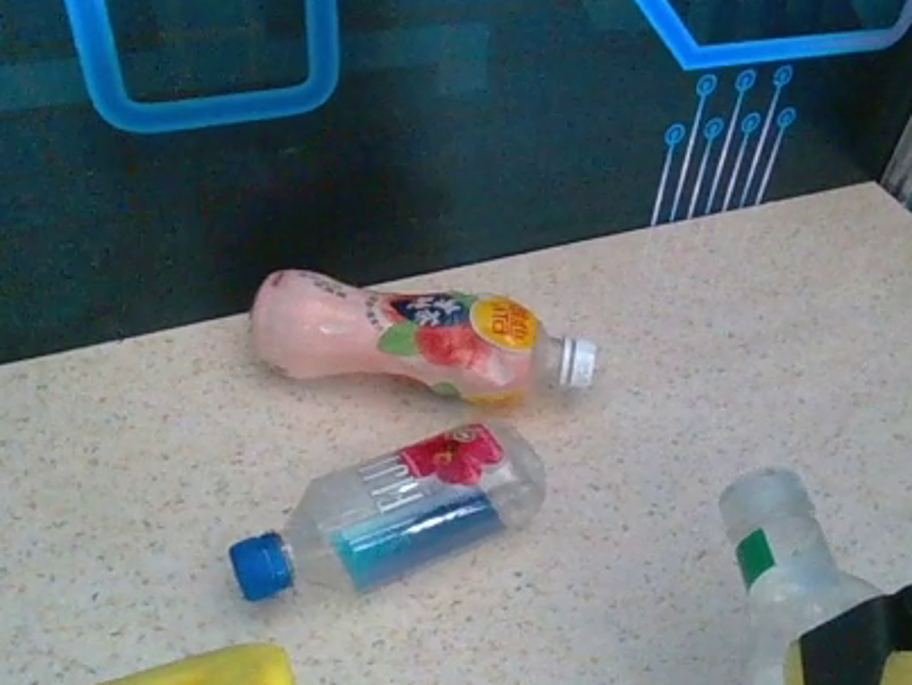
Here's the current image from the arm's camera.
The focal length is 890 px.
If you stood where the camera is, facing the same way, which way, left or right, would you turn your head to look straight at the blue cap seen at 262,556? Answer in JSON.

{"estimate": "left"}

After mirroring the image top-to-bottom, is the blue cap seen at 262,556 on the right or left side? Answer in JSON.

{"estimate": "left"}

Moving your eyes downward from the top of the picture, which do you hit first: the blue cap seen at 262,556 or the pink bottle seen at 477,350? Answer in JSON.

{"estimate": "the pink bottle"}

